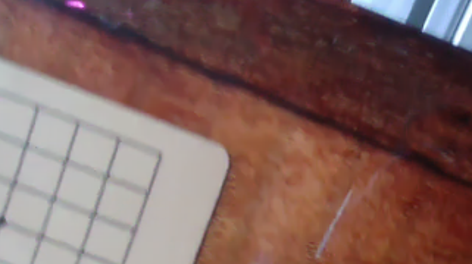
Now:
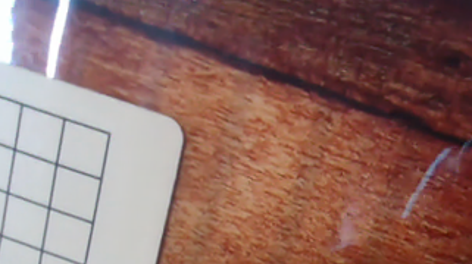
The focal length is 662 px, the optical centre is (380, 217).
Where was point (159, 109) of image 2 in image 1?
[210, 136]
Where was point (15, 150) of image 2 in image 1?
[66, 162]
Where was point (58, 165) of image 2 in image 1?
[107, 177]
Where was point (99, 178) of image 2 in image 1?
[146, 191]
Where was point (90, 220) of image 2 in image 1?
[132, 228]
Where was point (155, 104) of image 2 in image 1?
[206, 132]
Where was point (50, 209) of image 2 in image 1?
[95, 216]
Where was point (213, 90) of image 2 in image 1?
[261, 125]
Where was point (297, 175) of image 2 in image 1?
[327, 201]
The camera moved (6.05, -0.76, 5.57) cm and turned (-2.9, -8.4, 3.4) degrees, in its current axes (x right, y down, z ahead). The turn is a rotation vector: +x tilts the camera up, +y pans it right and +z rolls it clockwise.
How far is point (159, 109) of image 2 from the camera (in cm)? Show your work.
In image 1: (210, 136)
Lens distortion: small
With the camera's turn undone = (210, 136) rotated by (2.9, 8.4, -3.4) degrees = (304, 112)
Disparity in x = 304 - 159 = 145 px
Pixels from centre = 304 - 380 = -76 px
Depth = (focal length * move right - pixels from centre * move ahead) / disparity = (662 * 6.05 - (-76) * 5.57) / 145 = (4005.1 - (-423.32)) / 145 = 4428.42 / 145 = 30.5 cm
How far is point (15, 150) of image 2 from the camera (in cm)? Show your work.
In image 1: (66, 162)
Lens distortion: small
With the camera's turn undone = (66, 162) rotated by (2.9, 8.4, -3.4) degrees = (173, 147)
Disparity in x = 173 - 15 = 158 px
Pixels from centre = 173 - 380 = -207 px
Depth = (focal length * move right - pixels from centre * move ahead) / disparity = (662 * 6.05 - (-207) * 5.57) / 158 = (4005.1 - (-1152.99)) / 158 = 5158.09 / 158 = 32.6 cm
